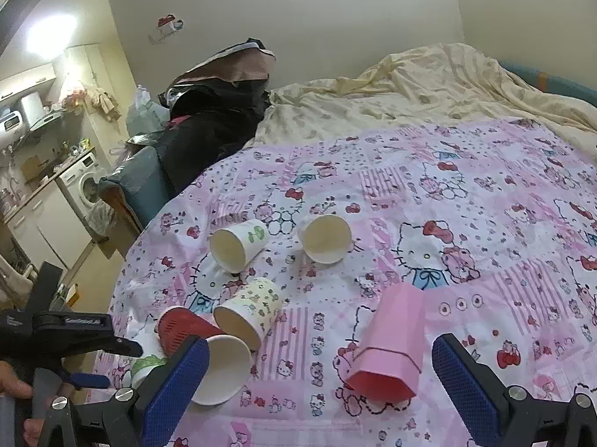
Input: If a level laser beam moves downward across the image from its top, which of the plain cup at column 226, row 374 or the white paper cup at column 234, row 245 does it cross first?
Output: the white paper cup
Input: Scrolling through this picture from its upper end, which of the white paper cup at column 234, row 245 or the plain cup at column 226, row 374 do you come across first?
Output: the white paper cup
